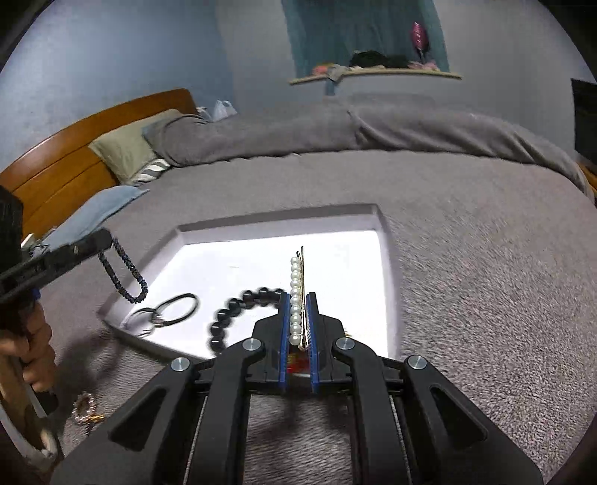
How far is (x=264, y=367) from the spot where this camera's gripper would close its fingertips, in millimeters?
61

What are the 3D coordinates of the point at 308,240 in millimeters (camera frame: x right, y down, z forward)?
(14, -4, 271)

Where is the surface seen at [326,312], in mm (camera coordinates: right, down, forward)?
(25, 55, 182)

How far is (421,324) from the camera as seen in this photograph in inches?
5.85

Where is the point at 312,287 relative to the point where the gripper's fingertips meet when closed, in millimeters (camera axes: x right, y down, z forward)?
(14, 3, 80)

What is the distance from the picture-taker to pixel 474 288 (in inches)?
6.10

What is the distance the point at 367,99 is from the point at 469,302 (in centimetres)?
108.6

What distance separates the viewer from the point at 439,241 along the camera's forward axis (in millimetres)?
217

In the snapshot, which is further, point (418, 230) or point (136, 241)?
point (136, 241)

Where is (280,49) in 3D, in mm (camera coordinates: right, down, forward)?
(-156, -1895, 1629)

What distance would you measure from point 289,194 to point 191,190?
35.0cm

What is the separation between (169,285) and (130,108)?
1.566 meters

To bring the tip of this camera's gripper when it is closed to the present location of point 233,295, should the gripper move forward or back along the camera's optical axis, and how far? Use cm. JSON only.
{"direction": "forward", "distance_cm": 9.3}

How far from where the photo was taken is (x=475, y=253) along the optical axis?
0.610 feet

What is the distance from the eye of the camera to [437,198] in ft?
0.961

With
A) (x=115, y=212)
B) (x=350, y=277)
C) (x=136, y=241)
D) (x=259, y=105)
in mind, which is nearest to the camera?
(x=350, y=277)

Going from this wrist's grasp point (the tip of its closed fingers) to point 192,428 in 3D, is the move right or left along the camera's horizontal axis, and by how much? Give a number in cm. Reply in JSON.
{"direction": "left", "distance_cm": 3.5}

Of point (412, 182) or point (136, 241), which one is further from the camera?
point (136, 241)

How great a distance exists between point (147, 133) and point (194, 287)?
1223 mm

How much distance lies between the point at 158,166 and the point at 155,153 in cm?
13.9

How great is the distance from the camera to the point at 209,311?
0.688 feet

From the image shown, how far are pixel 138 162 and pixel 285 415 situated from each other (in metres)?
1.304

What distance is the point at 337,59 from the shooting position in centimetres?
187.4

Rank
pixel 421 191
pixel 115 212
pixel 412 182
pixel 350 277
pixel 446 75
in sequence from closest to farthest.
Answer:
pixel 350 277 → pixel 421 191 → pixel 412 182 → pixel 115 212 → pixel 446 75

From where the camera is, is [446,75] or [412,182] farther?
[446,75]

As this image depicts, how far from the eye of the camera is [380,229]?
0.746ft

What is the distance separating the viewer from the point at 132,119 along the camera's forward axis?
1.063 meters
